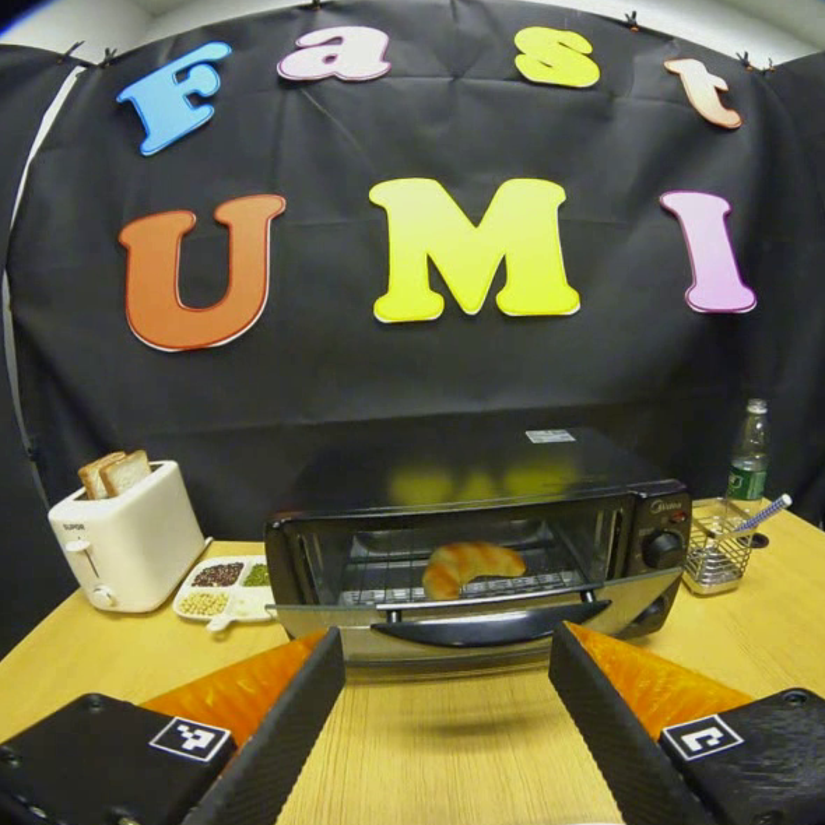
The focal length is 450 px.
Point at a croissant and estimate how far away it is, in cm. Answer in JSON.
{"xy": [474, 567], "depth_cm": 36.7}
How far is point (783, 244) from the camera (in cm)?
63.0
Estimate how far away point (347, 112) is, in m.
0.555
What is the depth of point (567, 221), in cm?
63.3
